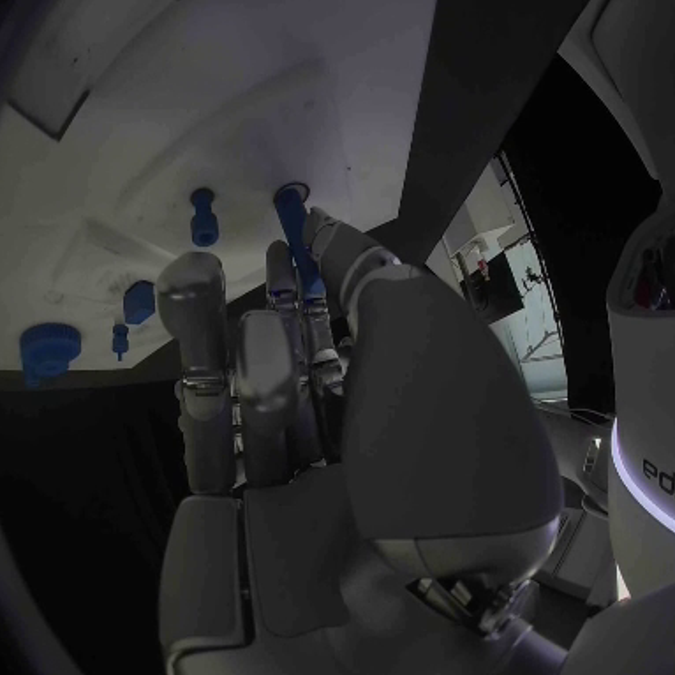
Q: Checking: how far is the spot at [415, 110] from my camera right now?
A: 103 millimeters
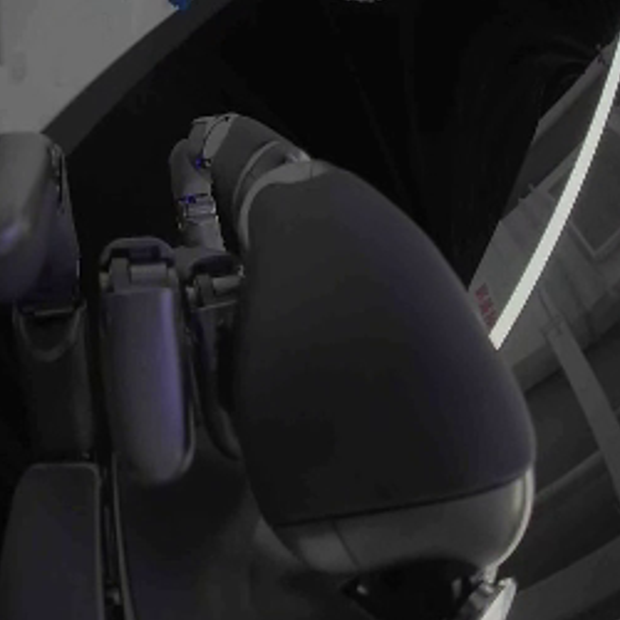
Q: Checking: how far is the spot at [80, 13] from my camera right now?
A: 141 millimeters
